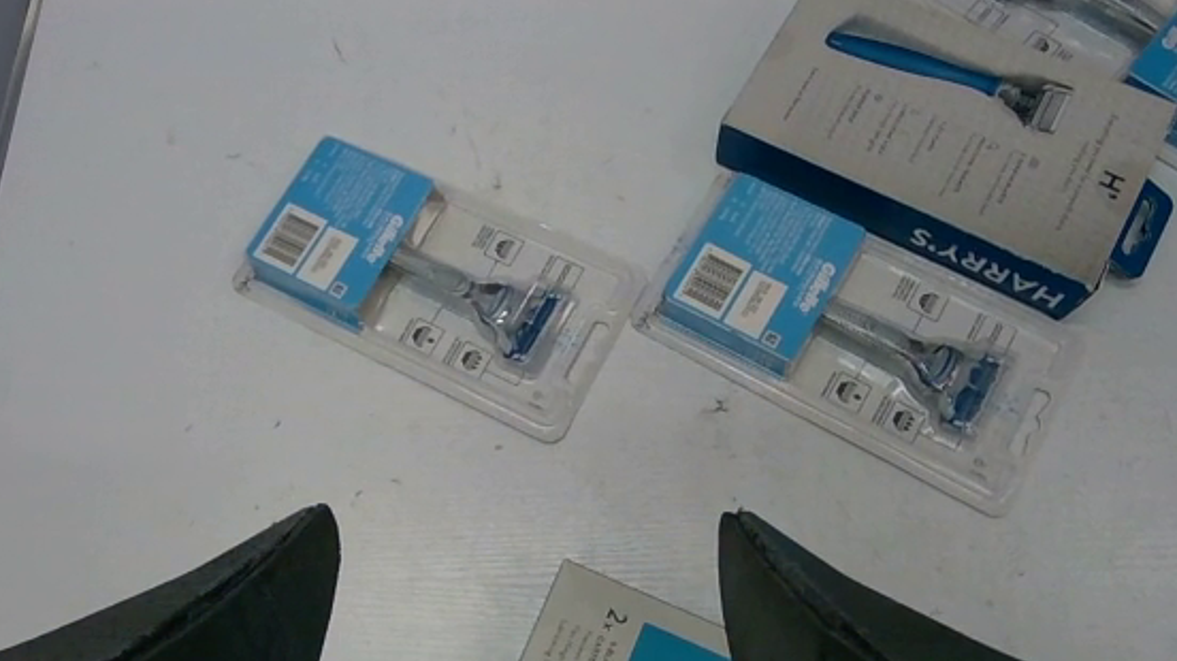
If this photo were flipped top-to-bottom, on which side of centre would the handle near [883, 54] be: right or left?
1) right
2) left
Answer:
1
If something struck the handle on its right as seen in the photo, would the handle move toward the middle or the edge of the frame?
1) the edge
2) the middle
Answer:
2
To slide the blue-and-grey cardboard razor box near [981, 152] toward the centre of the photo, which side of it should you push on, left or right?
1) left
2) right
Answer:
2
